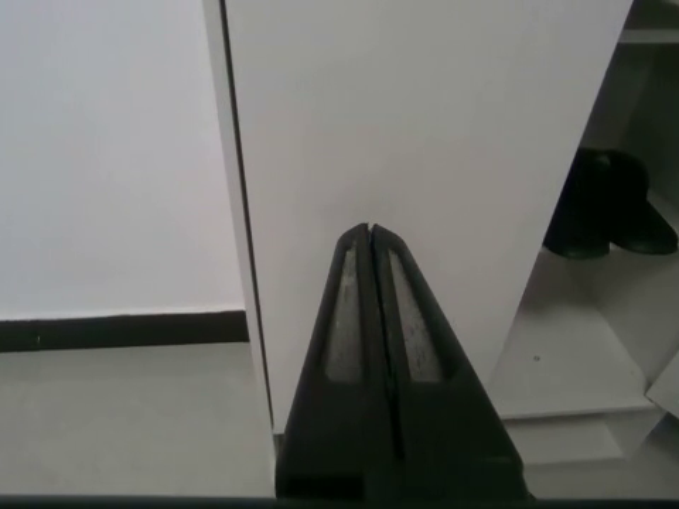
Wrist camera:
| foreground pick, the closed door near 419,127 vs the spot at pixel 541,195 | the closed door near 419,127 |
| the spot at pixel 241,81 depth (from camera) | 27 centimetres |
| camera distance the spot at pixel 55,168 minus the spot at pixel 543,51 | 33 centimetres |
